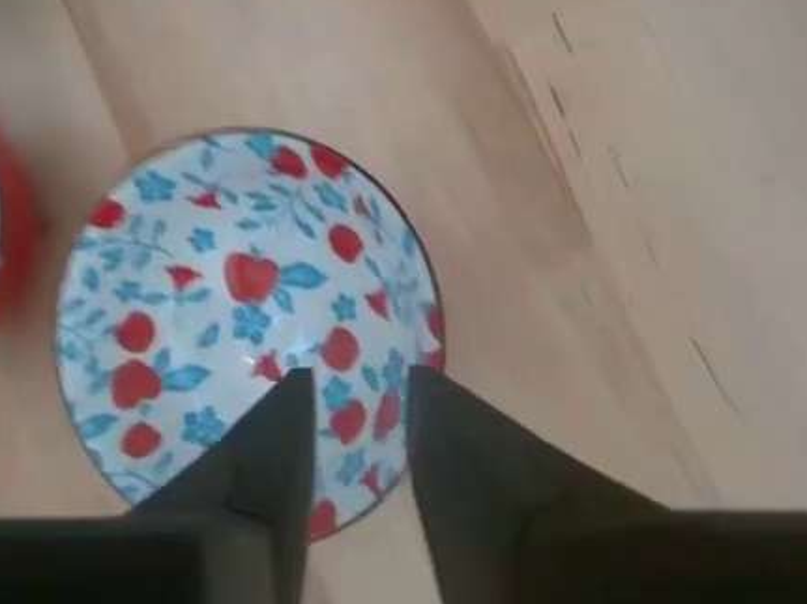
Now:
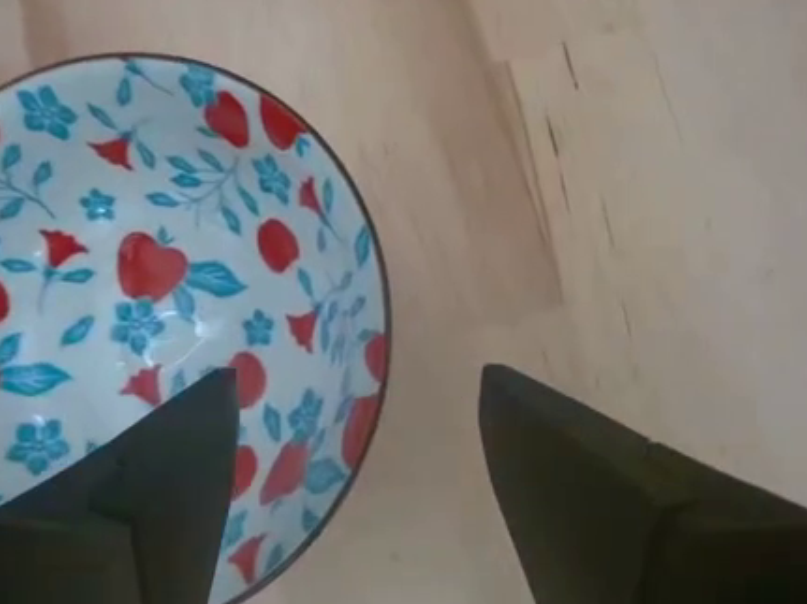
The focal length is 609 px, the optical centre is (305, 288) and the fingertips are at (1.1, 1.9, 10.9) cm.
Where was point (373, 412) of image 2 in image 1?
[440, 363]
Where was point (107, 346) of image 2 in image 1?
[233, 343]
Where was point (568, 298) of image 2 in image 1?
[593, 233]
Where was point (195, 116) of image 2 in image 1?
[262, 164]
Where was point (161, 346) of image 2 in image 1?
[273, 335]
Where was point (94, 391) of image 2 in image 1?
[231, 379]
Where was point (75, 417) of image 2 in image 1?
[222, 401]
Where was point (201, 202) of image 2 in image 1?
[279, 220]
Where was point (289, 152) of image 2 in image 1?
[339, 179]
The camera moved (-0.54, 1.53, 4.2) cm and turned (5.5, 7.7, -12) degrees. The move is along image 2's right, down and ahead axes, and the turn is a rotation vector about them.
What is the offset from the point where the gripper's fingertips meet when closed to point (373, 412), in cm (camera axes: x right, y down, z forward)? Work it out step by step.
In image 1: (440, 363)
Lens distortion: small
With the camera's turn undone = (440, 363) rotated by (-5.5, -7.7, 12) degrees = (334, 439)
Disparity in x = 334 - 373 = -39 px
Pixels from centre = 334 - 305 = 29 px
Depth = (focal length * move right - pixels from centre * move ahead) / disparity = (609 * (-0.54) - 29 * 4.2) / (-39) = (-328.86 - 121.8) / (-39) = -450.66 / (-39) = 11.6 cm
Right of the camera = (x - centre x) * depth / focal length = (373 - 305) * 11.6 / 609 = 1.3 cm
Down from the camera = (y - centre y) * depth / focal length = (412 - 288) * 11.6 / 609 = 2.4 cm
Offset = (right, down, depth) - fingertips = (1.3, 2.4, 11.6) - (1.1, 1.9, 10.9) = (0.2, 0.5, 0.7) cm
Between the fingers? yes
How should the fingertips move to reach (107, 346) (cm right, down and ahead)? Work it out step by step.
In image 1: (233, 343)
Lens distortion: small
With the camera's turn undone = (233, 343) rotated by (-5.5, -7.7, 12) degrees = (131, 379)
Disparity in y = 379 - 346 = 33 px
Pixels from centre = 379 - 288 = 91 px
Depth = (focal length * move down - pixels from centre * move ahead) / disparity = (609 * 1.53 - 91 * 4.2) / 33 = (931.77 - 382.2) / 33 = 549.57 / 33 = 16.7 cm
Right of the camera = (x - centre x) * depth / focal length = (107 - 305) * 16.7 / 609 = -5.4 cm
Down from the camera = (y - centre y) * depth / focal length = (346 - 288) * 16.7 / 609 = 1.6 cm
Offset = (right, down, depth) - fingertips = (-5.4, 1.6, 16.7) - (1.1, 1.9, 10.9) = (-6.5, -0.3, 5.8) cm
Between the fingers? no
